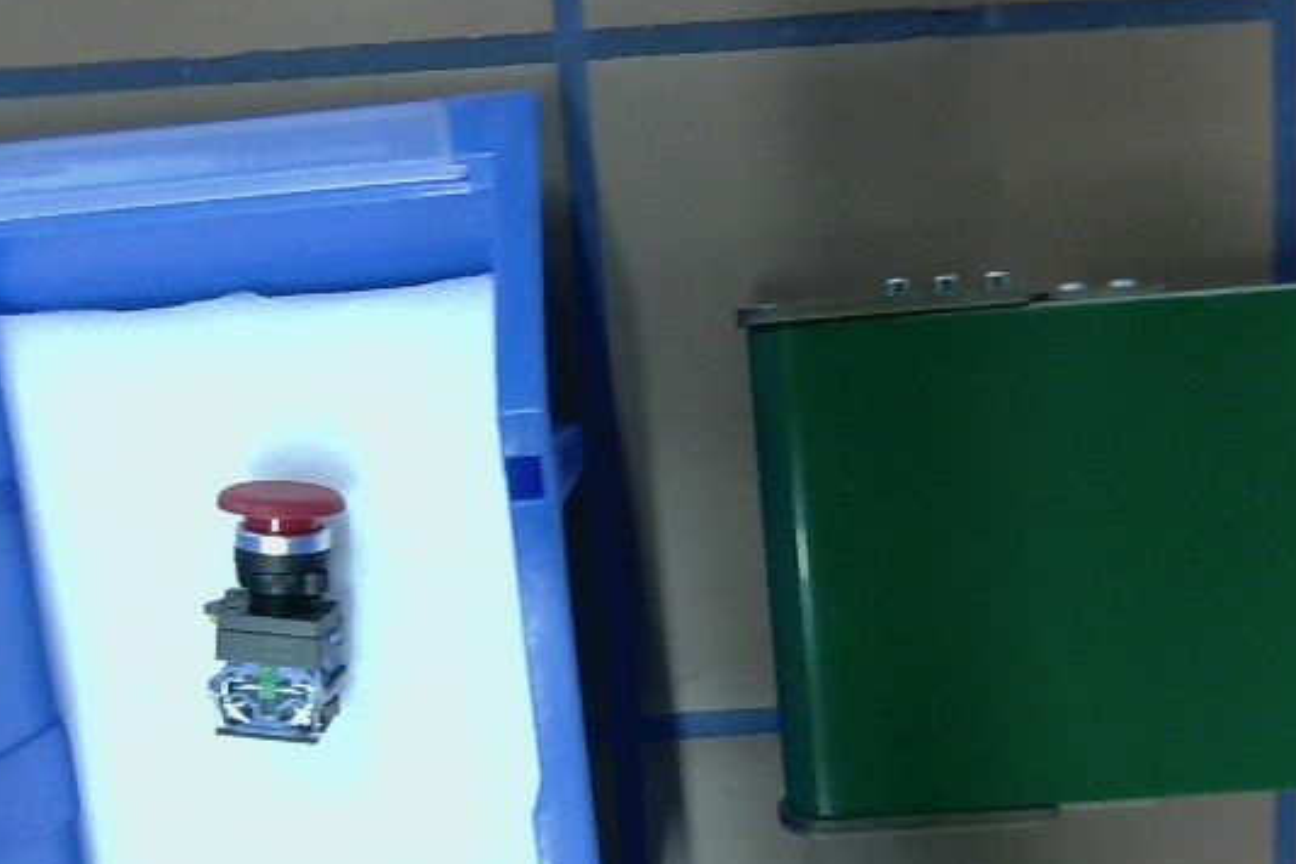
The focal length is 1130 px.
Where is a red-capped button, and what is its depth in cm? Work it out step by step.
Location: (277, 508)
Edges: (222, 508), (343, 508)
Apparent size = 343 - 222 = 121 px
True size ~ 3.6 cm
Distance = focal length * true size / apparent size = 1130 * 3.6 / 121 = 33.6 cm
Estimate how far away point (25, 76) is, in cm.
38.4
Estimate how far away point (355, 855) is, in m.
0.383
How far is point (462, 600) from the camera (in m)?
0.372
